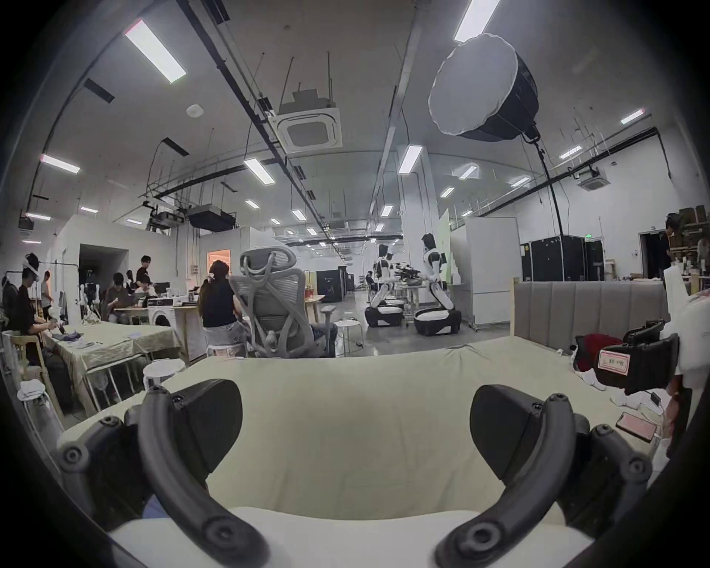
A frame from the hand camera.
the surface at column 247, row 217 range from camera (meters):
6.98
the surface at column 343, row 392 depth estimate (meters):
0.74
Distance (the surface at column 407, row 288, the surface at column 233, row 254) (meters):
5.55
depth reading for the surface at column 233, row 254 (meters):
6.12
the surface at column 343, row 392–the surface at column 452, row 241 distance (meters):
3.72
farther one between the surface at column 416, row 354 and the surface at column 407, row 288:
surface at column 407, row 288
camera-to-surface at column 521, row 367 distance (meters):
0.69
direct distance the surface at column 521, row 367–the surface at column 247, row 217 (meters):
8.40
